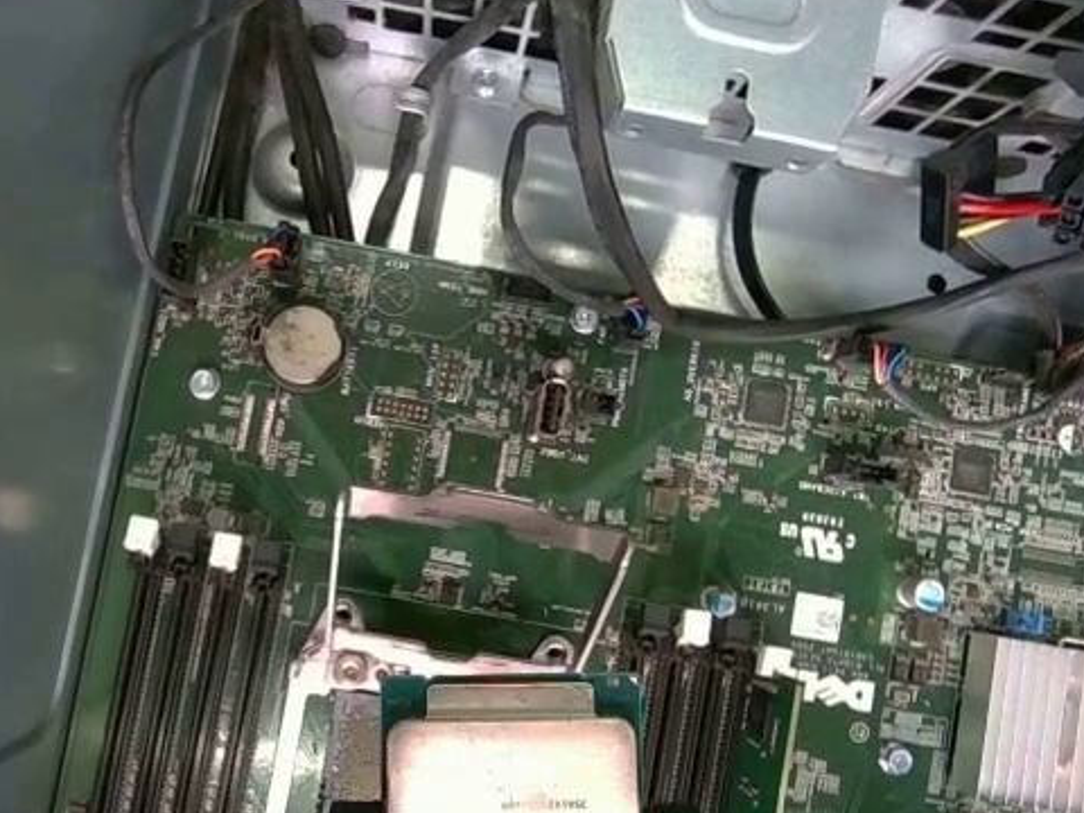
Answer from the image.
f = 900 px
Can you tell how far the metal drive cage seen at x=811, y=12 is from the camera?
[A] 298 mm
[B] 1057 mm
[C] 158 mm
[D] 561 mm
C
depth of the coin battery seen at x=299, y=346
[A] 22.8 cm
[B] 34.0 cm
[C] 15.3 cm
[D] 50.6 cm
A
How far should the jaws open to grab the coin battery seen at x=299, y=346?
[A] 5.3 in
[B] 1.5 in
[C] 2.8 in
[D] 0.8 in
D
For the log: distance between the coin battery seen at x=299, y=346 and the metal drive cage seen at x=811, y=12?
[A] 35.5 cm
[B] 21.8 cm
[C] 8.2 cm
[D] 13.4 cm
D
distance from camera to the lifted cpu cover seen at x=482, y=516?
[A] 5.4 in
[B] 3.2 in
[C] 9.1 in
C
